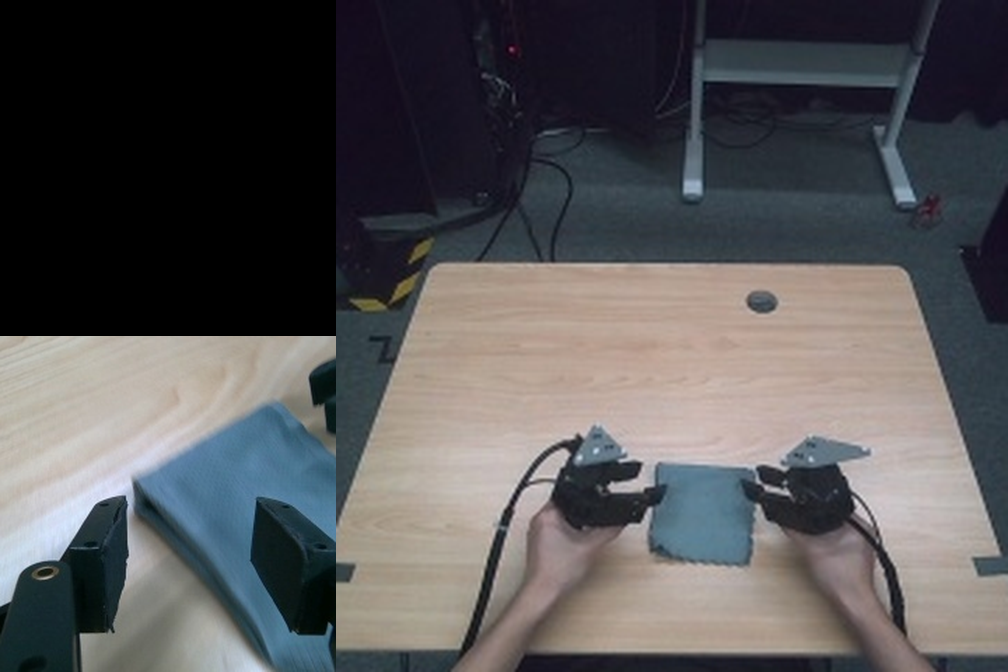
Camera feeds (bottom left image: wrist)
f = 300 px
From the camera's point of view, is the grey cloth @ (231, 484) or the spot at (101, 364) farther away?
The spot at (101, 364)

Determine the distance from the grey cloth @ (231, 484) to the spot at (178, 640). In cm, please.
8.1 centimeters

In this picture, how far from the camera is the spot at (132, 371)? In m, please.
0.203 meters

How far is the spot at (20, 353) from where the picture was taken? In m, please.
0.191 meters

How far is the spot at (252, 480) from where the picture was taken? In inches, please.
6.6 inches

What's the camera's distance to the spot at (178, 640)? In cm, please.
11.9 centimeters

